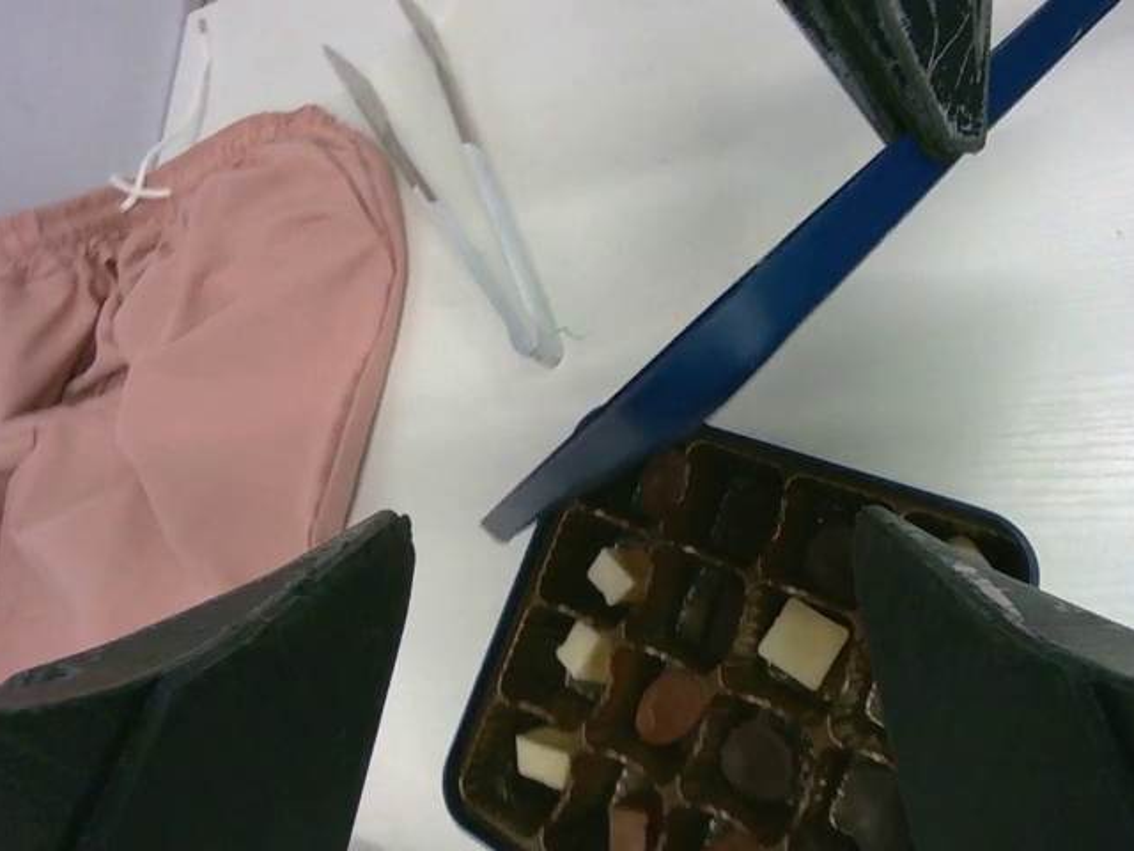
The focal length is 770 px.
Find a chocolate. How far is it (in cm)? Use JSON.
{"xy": [674, 704], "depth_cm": 30.6}
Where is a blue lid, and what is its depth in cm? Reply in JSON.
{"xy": [714, 355], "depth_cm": 12.3}
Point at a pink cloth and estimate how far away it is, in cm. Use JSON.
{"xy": [178, 327], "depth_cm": 48.4}
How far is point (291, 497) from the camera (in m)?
0.433
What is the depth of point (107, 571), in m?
0.442
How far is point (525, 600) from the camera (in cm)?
31.6
